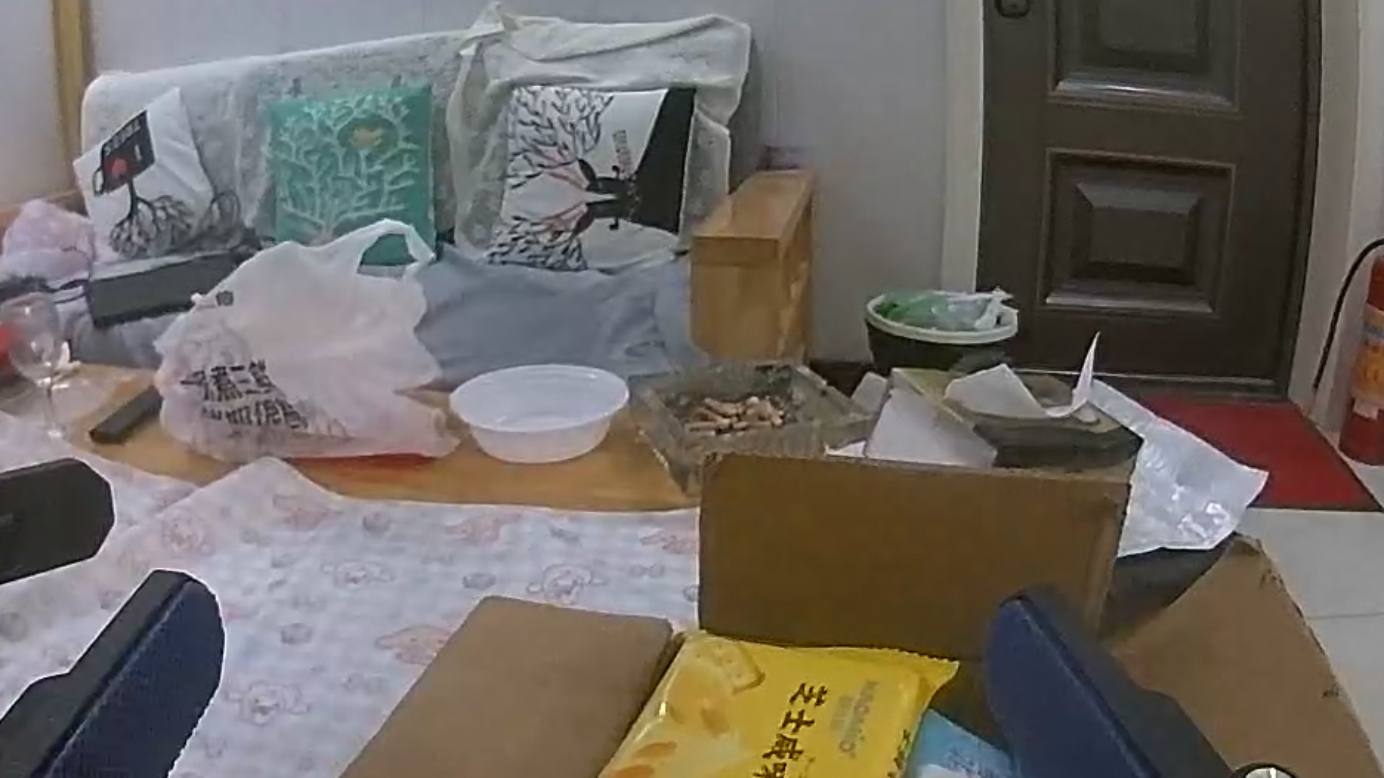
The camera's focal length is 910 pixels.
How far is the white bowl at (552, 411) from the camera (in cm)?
70.8
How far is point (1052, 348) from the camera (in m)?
1.98
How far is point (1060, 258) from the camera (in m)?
1.92
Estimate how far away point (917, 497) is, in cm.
24.6
